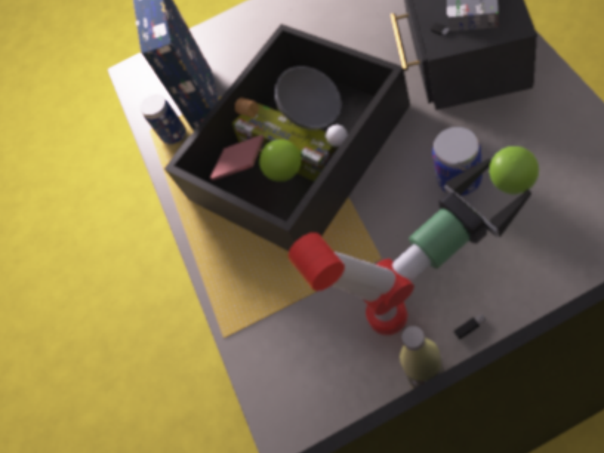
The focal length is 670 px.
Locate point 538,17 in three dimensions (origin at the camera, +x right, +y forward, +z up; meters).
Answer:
(0.845, 2.338, 0.752)

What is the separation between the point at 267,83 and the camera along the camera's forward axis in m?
1.445

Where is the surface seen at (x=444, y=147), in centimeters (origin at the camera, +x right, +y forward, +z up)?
(25.5, 118.5, 14.1)

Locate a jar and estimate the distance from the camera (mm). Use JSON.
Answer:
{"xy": [456, 156], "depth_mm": 1170}

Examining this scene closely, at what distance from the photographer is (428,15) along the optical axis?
1.290m

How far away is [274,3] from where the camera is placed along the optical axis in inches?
64.26

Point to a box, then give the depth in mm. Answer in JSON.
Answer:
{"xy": [172, 51], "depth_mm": 1244}

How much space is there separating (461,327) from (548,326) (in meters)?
0.259

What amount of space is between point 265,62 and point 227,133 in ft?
0.555

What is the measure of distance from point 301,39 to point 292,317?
1.896 ft

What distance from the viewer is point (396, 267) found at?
1.052 meters

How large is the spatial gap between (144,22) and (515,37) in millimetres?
689

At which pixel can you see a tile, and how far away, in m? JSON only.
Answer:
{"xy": [237, 157], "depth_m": 1.311}

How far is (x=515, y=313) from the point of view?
1.127 meters

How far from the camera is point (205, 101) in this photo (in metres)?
1.370

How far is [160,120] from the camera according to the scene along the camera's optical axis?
142.0cm

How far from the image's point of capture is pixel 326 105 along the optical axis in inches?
53.38
